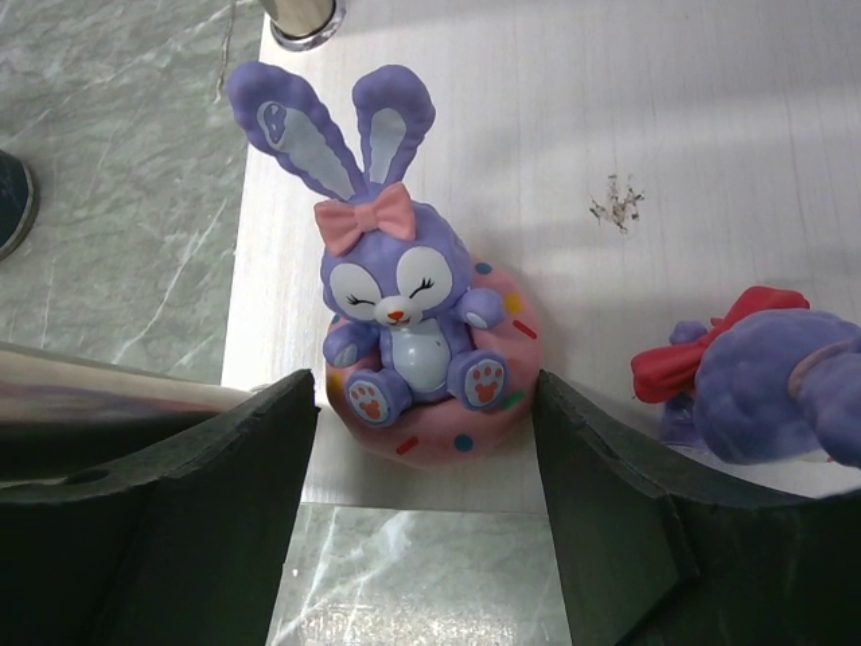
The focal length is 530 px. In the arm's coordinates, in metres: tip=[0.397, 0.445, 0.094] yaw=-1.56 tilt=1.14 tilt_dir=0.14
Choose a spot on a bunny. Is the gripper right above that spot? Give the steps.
Bunny: pixel (396, 268)
Where the gripper would land: (422, 385)
Error right in the picture ~ 0.005 m (as if seen from straight overhead; perspective puts the point's pixel left of the landing spot)
Error up in the picture ~ 0.022 m
Picture right, in the arm's axes = (cos(yaw), sin(yaw)) = (cos(-1.56), sin(-1.56)) = (0.011, -1.000)
Picture up, in the arm's axes = (-sin(yaw), cos(yaw)) = (1.000, 0.011)
Move = error right * picture right + error up * picture up = 0.005 * (0.011, -1.000) + 0.022 * (1.000, 0.011) = (0.022, -0.005) m
Target = tip + move = (0.397, 0.445) + (0.022, -0.005) = (0.419, 0.440) m
Length of the move = sqrt(0.022**2 + (-0.005)**2) = 0.023 m
Lined up (within 0.02 m)? 0.023 >= 0.02, so no
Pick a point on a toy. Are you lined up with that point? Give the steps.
Toy: pixel (760, 386)
Where the gripper would land: (422, 385)
Error right in the picture ~ 0.076 m
Error up in the picture ~ -0.007 m
Picture right, in the arm's axes = (cos(yaw), sin(yaw)) = (cos(-1.56), sin(-1.56)) = (0.011, -1.000)
Picture up, in the arm's axes = (-sin(yaw), cos(yaw)) = (1.000, 0.011)
Move = error right * picture right + error up * picture up = 0.076 * (0.011, -1.000) + (-0.007) * (1.000, 0.011) = (-0.006, -0.076) m
Target = tip + move = (0.397, 0.445) + (-0.006, -0.076) = (0.391, 0.369) m
Length of the move = sqrt((-0.006)**2 + (-0.076)**2) = 0.076 m
Lined up (within 0.02 m)? 0.076 >= 0.02, so no
